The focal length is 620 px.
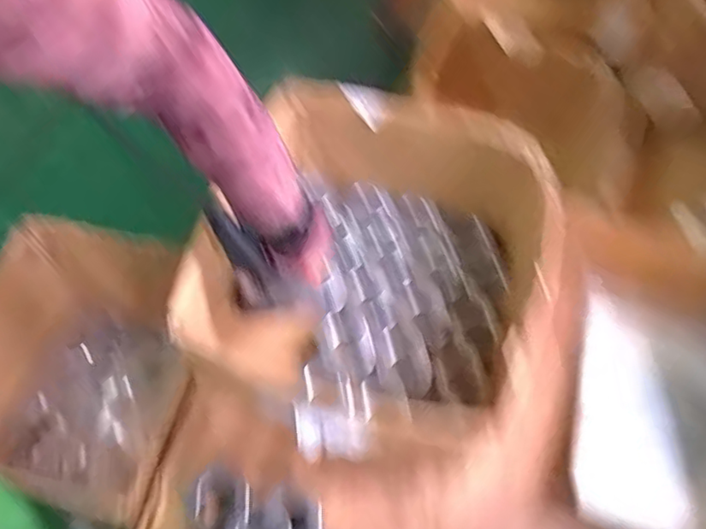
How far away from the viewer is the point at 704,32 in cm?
97.2

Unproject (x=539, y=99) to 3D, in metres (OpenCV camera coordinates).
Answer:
(0.308, -0.273, 1.022)

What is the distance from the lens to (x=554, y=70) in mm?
987

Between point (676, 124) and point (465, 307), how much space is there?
1.897 ft

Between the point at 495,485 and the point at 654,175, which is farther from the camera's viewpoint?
the point at 654,175

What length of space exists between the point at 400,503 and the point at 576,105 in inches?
26.67

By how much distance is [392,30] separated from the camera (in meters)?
1.469

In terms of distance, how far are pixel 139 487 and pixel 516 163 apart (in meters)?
0.521

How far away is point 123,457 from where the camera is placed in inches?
33.43

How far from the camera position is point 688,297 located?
809mm

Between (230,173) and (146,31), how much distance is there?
132mm

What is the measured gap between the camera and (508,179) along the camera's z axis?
675 mm

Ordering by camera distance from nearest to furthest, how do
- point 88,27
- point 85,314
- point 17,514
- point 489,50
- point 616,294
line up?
point 88,27 < point 17,514 < point 616,294 < point 85,314 < point 489,50

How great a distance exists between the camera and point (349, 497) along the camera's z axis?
0.635 m

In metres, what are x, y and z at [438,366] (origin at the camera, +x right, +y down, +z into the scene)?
(0.094, 0.111, 0.675)

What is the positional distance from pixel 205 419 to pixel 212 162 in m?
0.328

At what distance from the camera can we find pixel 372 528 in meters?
0.624

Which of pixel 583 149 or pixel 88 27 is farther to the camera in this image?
pixel 583 149

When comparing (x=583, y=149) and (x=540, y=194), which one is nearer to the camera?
(x=540, y=194)

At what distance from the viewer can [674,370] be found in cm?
73.1

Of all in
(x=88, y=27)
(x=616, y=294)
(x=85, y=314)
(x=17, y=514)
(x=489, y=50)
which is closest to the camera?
(x=88, y=27)

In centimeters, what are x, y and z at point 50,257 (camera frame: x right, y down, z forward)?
(-43.0, -1.0, 88.0)

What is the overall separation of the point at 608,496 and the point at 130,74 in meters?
0.640
